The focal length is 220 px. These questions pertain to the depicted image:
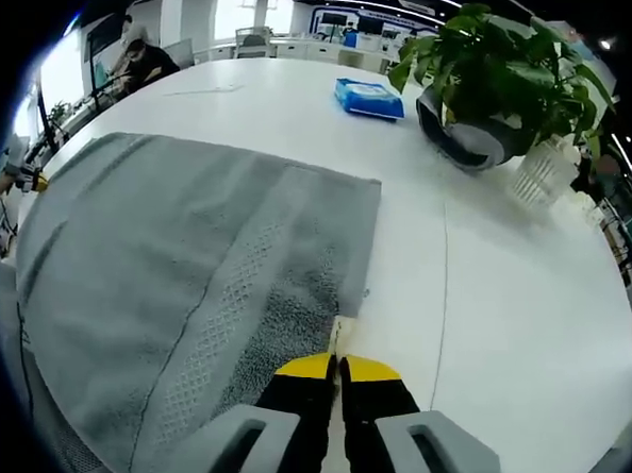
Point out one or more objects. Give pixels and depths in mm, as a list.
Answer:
- grey pot (476, 141): 240 mm
- towel (186, 265): 143 mm
- blue packet (368, 98): 325 mm
- table (495, 297): 144 mm

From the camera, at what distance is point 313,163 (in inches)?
9.10

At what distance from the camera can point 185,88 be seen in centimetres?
46.5

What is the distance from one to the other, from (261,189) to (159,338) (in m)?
0.149

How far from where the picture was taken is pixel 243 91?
1.332ft

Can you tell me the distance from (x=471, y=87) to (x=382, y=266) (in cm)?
25.3

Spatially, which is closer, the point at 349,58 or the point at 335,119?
the point at 335,119

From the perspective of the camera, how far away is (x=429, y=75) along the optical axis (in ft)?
0.792

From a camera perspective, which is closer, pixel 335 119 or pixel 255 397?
pixel 255 397

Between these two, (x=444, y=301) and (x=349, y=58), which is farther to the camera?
(x=349, y=58)

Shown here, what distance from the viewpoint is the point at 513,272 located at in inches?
6.39

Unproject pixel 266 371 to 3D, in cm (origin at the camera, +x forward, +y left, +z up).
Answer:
(10.7, 2.9, -7.4)

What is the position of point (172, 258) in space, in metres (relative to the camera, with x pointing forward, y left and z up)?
(0.145, 0.109, -0.015)

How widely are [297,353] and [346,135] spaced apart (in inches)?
10.63

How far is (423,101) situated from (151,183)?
0.373 meters

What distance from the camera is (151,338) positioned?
4.20 inches

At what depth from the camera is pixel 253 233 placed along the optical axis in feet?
0.545

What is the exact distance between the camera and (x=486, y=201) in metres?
0.233
